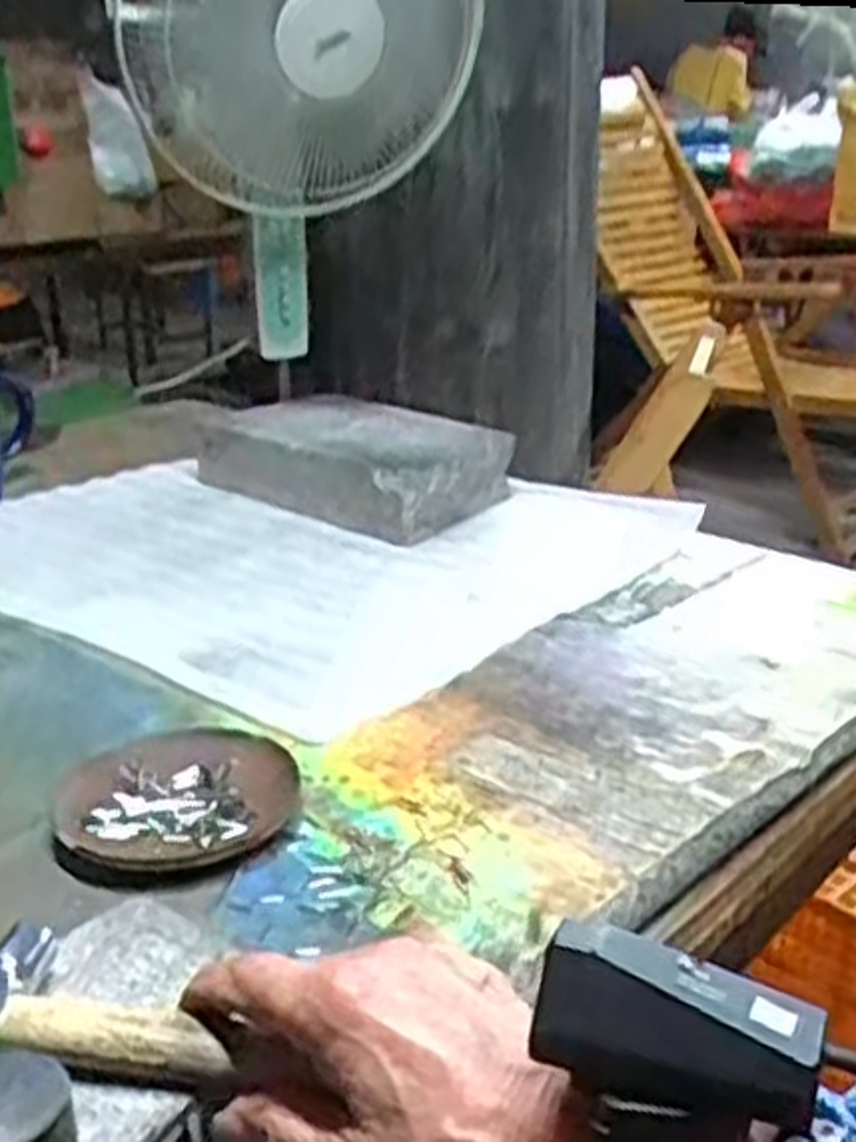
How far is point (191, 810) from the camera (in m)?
0.617
